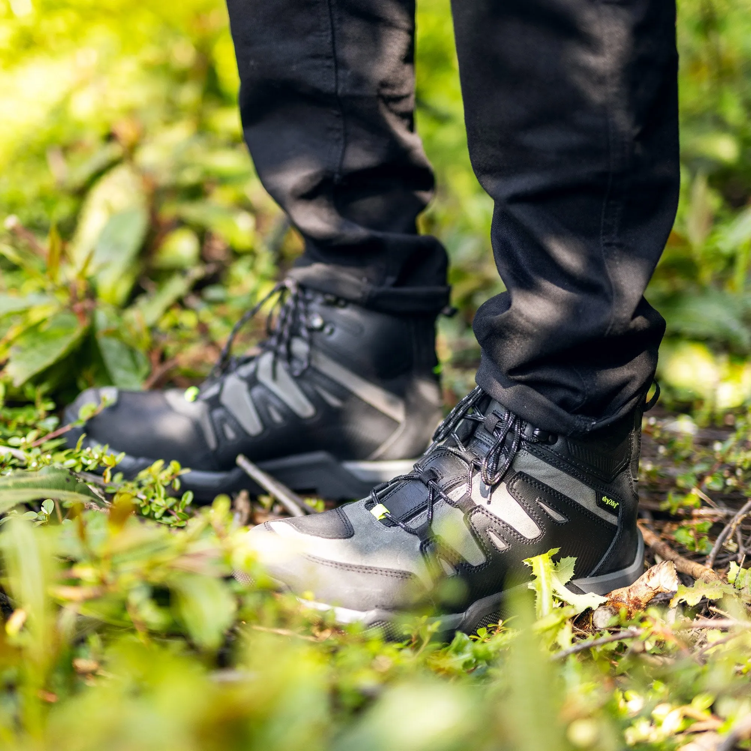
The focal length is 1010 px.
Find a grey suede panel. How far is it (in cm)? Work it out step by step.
Pixel: (336, 576)
Endpoints: (251, 545), (419, 599)
Apparent size = sqrt((419 - 251)^2 + (599 - 545)^2) = 176 px
Real size ≈ 12.2 cm
Distance = focal length * real size / apparent size = 1010 * 12.2 / 176 = 70.0 cm
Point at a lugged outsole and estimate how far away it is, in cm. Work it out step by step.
Pixel: (486, 604)
Endpoints: (305, 604), (642, 571)
Apparent size = sqrt((642 - 305)^2 + (604 - 571)^2) = 339 px
Real size ≈ 23.9 cm
Distance = focal length * real size / apparent size = 1010 * 23.9 / 339 = 71.2 cm
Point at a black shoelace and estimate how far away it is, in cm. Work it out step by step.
Pixel: (472, 461)
Endpoints: (388, 519), (516, 414)
Apparent size = sqrt((516 - 388)^2 + (519 - 414)^2) = 166 px
Real size ≈ 11.9 cm
Distance = focal length * real size / apparent size = 1010 * 11.9 / 166 = 72.4 cm
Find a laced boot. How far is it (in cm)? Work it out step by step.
Pixel: (471, 523)
Endpoints: (272, 574), (636, 475)
Apparent size = sqrt((636 - 272)^2 + (574 - 475)^2) = 377 px
Real size ≈ 26.8 cm
Distance = focal length * real size / apparent size = 1010 * 26.8 / 377 = 71.8 cm
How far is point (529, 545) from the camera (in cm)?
71.8
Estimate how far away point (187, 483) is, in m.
0.882
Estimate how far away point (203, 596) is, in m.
0.520
